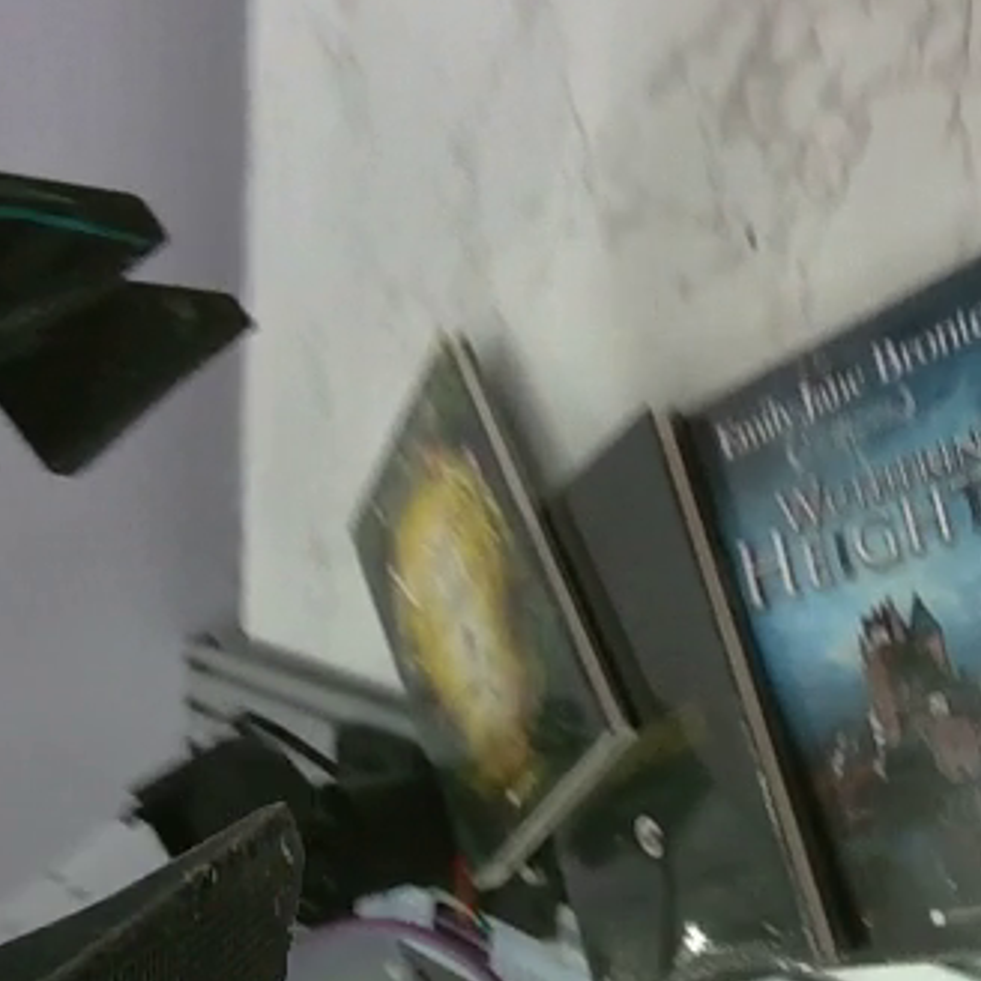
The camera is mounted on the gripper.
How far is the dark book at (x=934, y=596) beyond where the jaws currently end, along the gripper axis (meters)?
0.183 meters
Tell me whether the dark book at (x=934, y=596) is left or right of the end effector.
right
